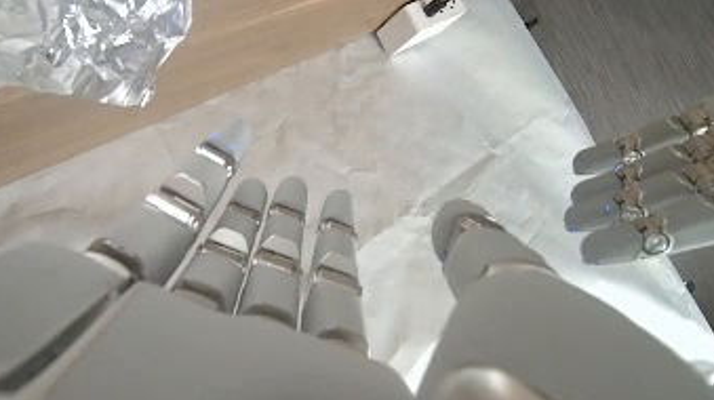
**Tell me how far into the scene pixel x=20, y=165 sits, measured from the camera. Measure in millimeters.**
roughly 389 mm

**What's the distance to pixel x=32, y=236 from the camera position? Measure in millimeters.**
roughly 405 mm

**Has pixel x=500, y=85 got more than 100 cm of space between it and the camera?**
no

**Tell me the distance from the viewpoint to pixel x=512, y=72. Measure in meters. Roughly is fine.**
roughly 0.88 m

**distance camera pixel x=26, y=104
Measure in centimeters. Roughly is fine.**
roughly 31 cm

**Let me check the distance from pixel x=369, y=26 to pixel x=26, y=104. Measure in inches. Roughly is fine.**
roughly 19 in

